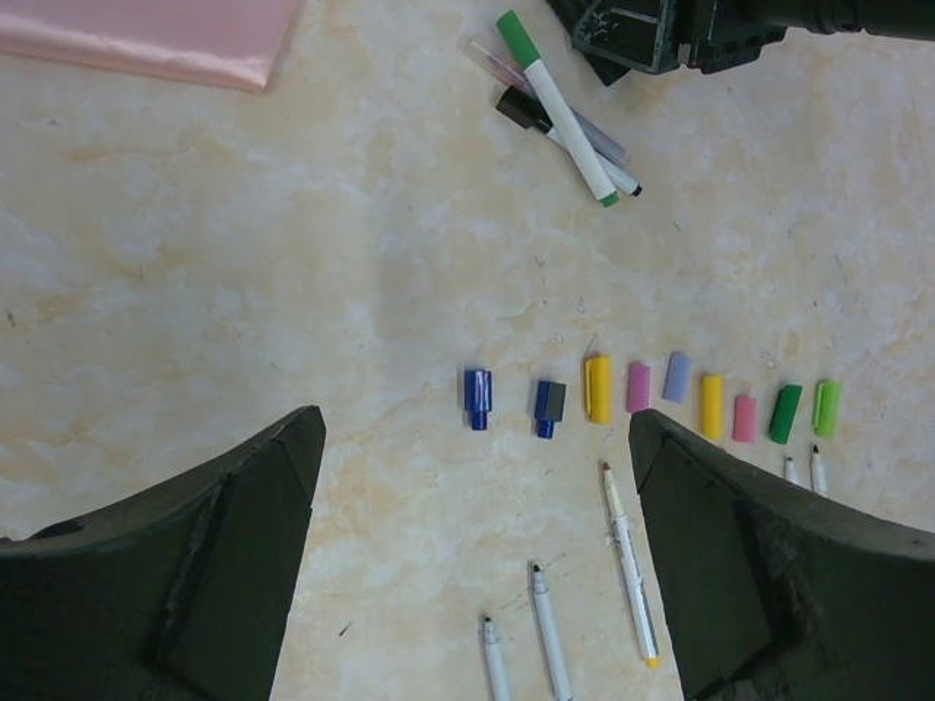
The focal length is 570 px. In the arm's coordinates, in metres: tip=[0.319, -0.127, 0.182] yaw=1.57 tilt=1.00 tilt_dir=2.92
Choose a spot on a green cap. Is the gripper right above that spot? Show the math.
Green cap: pixel (512, 28)
Going straight down, the gripper lands at: (380, 414)
Gap right in the image ≈ 0.065 m
Gap up in the image ≈ 0.215 m
Image right, in the arm's axes = (cos(yaw), sin(yaw)) = (cos(1.57), sin(1.57)) = (0.001, 1.000)
Image up, in the arm's axes = (-sin(yaw), cos(yaw)) = (-1.000, 0.001)
Move = gap right · image right + gap up · image up = 0.065 · (0.001, 1.000) + 0.215 · (-1.000, 0.001) = (-0.215, 0.065) m
New position = tip + move = (0.319, -0.127) + (-0.215, 0.065) = (0.104, -0.062) m
Length of the move = √((-0.215)² + 0.065²) = 0.225 m
Lined up (within 0.02 m)? 0.225 ≥ 0.02, so no
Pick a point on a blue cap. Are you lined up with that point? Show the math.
Blue cap: pixel (478, 380)
Going straight down, the gripper lands at: (380, 414)
Gap right in the image ≈ 0.052 m
Gap up in the image ≈ 0.019 m
Image right, in the arm's axes = (cos(yaw), sin(yaw)) = (cos(1.57), sin(1.57)) = (0.001, 1.000)
Image up, in the arm's axes = (-sin(yaw), cos(yaw)) = (-1.000, 0.001)
Move = gap right · image right + gap up · image up = 0.052 · (0.001, 1.000) + 0.019 · (-1.000, 0.001) = (-0.019, 0.052) m
New position = tip + move = (0.319, -0.127) + (-0.019, 0.052) = (0.300, -0.075) m
Length of the move = √((-0.019)² + 0.052²) = 0.055 m
Lined up (within 0.02 m)? 0.055 ≥ 0.02, so no
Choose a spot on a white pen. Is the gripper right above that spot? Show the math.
White pen: pixel (621, 525)
Going straight down, the gripper lands at: (380, 414)
Gap right in the image ≈ 0.148 m
Gap up in the image ≈ -0.067 m
Image right, in the arm's axes = (cos(yaw), sin(yaw)) = (cos(1.57), sin(1.57)) = (0.001, 1.000)
Image up, in the arm's axes = (-sin(yaw), cos(yaw)) = (-1.000, 0.001)
Move = gap right · image right + gap up · image up = 0.148 · (0.001, 1.000) + (-0.067) · (-1.000, 0.001) = (0.067, 0.148) m
New position = tip + move = (0.319, -0.127) + (0.067, 0.148) = (0.386, 0.021) m
Length of the move = √(0.067² + 0.148²) = 0.162 m
Lined up (within 0.02 m)? 0.162 ≥ 0.02, so no
